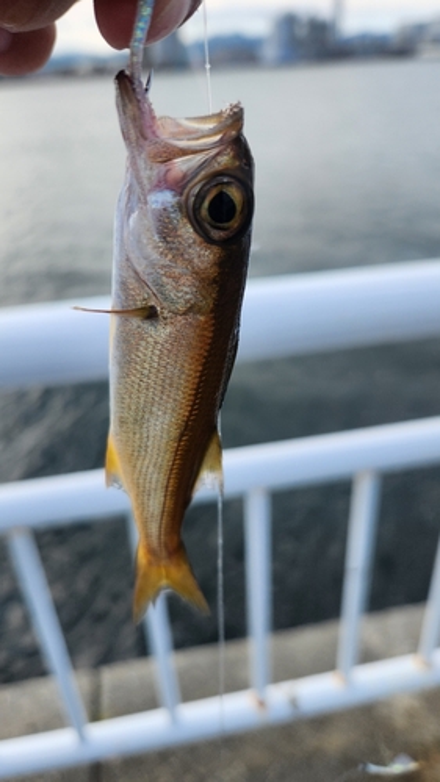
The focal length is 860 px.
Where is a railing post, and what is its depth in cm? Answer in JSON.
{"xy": [259, 585], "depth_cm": 110.2}
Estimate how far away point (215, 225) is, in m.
0.547
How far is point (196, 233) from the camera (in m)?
0.559
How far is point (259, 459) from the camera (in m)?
0.939
